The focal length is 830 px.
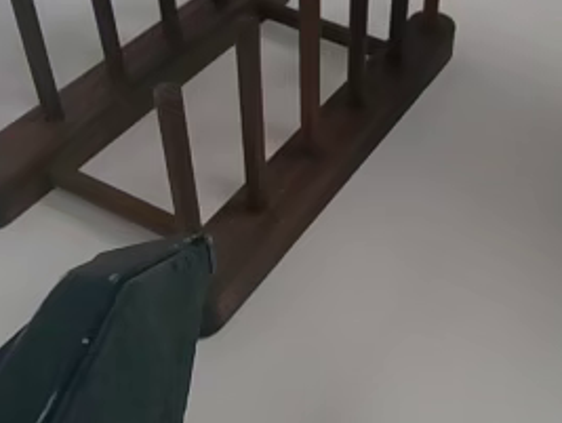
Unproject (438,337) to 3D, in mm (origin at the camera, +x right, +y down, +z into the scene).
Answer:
(52, 42, 273)

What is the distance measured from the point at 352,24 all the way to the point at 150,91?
93 mm

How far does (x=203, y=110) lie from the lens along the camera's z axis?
1.192 ft

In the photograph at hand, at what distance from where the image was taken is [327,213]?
0.317 meters

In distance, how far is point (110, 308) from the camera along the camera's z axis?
7.7 cm

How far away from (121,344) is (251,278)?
21.1 centimetres

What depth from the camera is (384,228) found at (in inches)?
12.23

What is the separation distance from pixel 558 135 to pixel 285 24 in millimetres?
146

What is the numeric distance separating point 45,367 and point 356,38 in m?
0.268

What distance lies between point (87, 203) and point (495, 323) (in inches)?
6.23

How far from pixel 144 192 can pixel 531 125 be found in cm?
16.4

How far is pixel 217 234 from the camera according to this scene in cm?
29.1

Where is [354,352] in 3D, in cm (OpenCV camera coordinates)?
(2.4, 4.6, 27.1)

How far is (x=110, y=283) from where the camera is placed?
0.081m

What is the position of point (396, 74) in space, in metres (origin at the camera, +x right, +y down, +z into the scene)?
(0.050, -0.059, 0.353)

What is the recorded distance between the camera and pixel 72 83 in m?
0.345

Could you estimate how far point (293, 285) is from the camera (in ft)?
0.962

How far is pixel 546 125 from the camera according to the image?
1.150 feet
